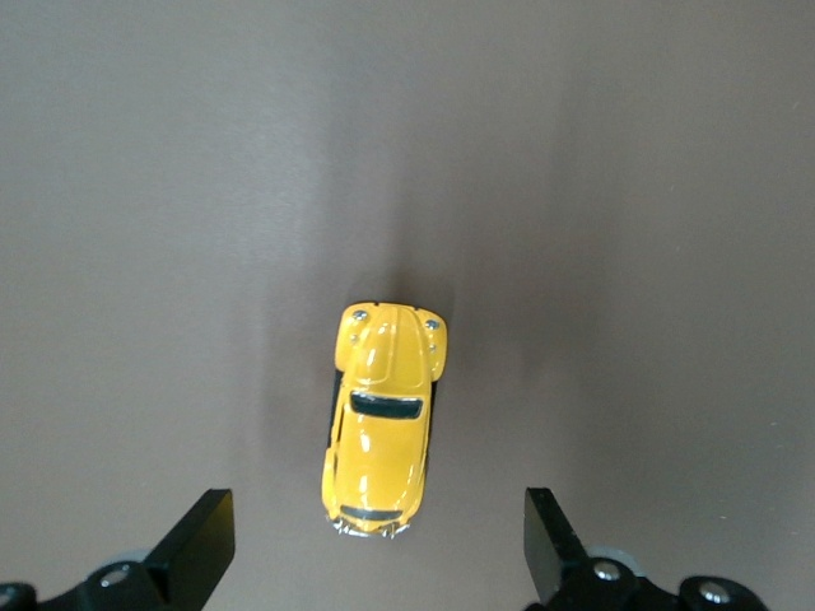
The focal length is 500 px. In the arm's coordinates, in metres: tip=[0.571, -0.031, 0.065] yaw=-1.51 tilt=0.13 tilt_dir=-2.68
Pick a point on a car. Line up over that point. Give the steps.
Car: pixel (380, 418)
Going straight down, the gripper lands at: (381, 446)
Offset right in the image ≈ 0.000 m
Offset up in the image ≈ 0.011 m
Image right, in the arm's axes = (cos(yaw), sin(yaw)) = (cos(-1.51), sin(-1.51)) = (0.061, -0.998)
Image up, in the arm's axes = (-sin(yaw), cos(yaw)) = (0.998, 0.061)
Move = offset right · image right + offset up · image up = 0.000 · (0.061, -0.998) + 0.011 · (0.998, 0.061) = (0.011, 0.001) m
New position = tip + move = (0.571, -0.031) + (0.011, 0.001) = (0.582, -0.030) m
Length of the move = √(0.011² + 0.001²) = 0.011 m
Lined up to begin with (within 0.02 m)? 0.011 < 0.02, so yes
